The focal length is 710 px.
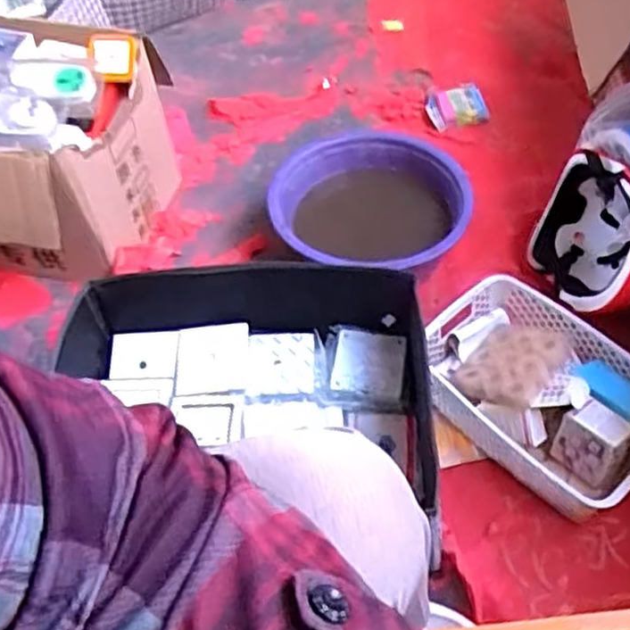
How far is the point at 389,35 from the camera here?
1.52m

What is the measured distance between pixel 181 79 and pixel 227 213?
0.40 m

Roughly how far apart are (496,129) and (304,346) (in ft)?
2.00

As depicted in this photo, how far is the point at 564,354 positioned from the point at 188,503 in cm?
67.8

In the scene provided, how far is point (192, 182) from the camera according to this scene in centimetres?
128.4

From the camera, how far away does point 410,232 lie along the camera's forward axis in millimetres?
1137

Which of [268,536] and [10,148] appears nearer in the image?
[268,536]

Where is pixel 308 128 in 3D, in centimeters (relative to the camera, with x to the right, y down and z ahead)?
(-1.1, -33.7, 127.1)

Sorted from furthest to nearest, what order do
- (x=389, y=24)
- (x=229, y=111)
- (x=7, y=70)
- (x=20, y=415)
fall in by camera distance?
(x=389, y=24) > (x=229, y=111) > (x=7, y=70) > (x=20, y=415)

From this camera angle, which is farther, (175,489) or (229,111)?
(229,111)

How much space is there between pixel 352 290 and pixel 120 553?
56.9 cm

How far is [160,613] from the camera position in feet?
0.93

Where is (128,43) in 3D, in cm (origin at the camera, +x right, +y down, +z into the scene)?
(-26.9, -39.5, 104.7)

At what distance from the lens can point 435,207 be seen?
1.10 meters

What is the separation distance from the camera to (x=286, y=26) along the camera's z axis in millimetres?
1564

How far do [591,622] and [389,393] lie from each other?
0.43 m

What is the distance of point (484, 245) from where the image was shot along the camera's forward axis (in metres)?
1.10

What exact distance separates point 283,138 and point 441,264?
17.12 inches

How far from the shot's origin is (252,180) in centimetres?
125.0

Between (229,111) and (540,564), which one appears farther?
(229,111)

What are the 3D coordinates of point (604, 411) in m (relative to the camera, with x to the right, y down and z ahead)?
(0.332, 0.111, 0.790)

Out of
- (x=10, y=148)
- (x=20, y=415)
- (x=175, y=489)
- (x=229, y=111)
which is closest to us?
(x=20, y=415)

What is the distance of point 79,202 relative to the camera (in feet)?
3.30
